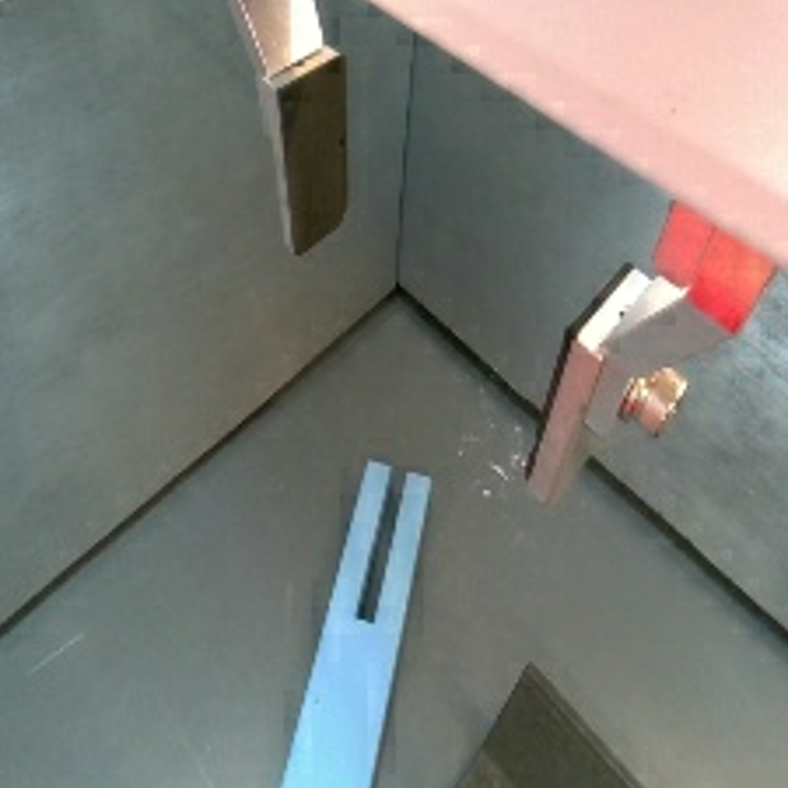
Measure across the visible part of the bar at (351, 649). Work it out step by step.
Actual size ~ 4.0 cm
Edges: (319, 642), (397, 661)
Size in pixels = sqrt((397 - 319)**2 + (661 - 642)**2) = 80 px
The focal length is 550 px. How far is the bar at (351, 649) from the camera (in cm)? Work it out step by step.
Distance = focal length * actual size / size in pixels = 550 * 4.0 / 80 = 27.5 cm
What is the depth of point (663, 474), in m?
0.32
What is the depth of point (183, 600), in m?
0.30
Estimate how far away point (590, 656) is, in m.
0.29
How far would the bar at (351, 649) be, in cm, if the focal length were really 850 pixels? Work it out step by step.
Distance = focal length * actual size / size in pixels = 850 * 4.0 / 80 = 42.5 cm
